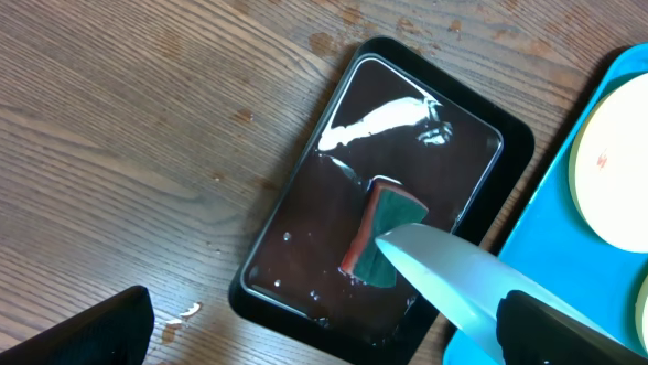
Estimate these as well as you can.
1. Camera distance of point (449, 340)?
39.0 cm
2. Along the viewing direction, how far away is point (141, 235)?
33.0 cm
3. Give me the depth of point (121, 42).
30.2 cm
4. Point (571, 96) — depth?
36.1 cm
